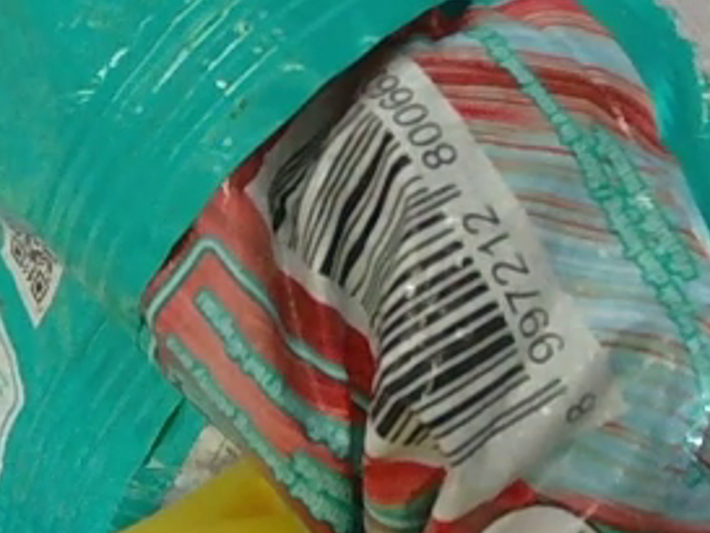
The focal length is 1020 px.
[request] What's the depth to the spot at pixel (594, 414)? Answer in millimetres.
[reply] 66mm or so.
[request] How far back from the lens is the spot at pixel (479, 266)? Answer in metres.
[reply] 0.066m.
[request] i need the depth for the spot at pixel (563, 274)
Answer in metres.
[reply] Close to 0.067m.
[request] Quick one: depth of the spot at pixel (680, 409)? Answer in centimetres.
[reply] I'd say 6.7cm.
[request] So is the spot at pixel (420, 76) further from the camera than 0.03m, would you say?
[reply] yes
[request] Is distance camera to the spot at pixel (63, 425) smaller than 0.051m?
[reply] no
